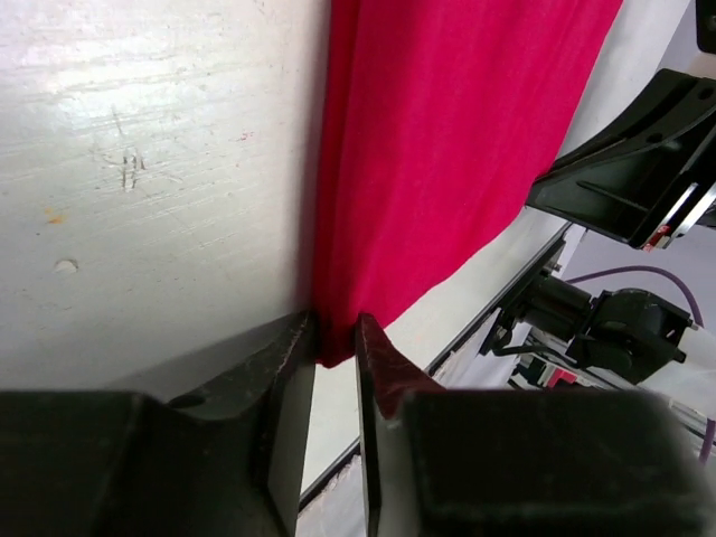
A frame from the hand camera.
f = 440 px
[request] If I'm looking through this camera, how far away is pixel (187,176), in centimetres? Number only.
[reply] 8.8
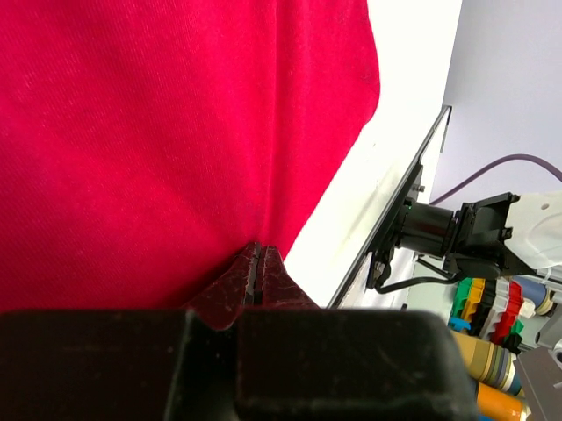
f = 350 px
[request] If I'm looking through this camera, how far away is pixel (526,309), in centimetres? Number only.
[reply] 245.3
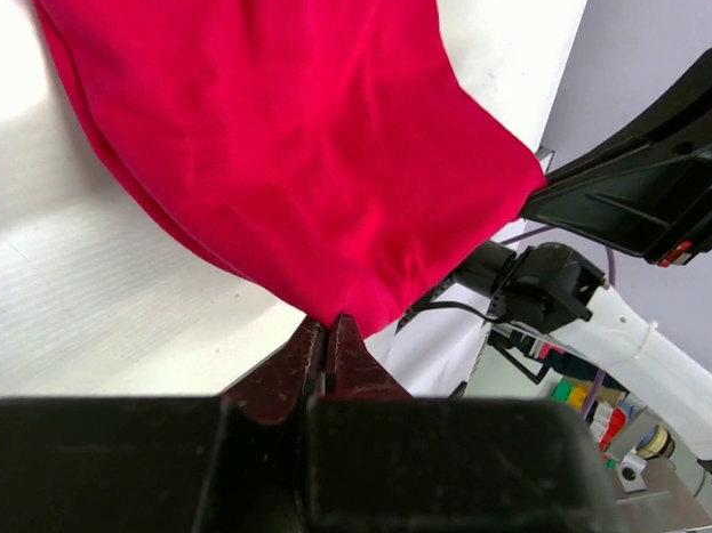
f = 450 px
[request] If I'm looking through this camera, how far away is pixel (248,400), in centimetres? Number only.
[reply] 7.6
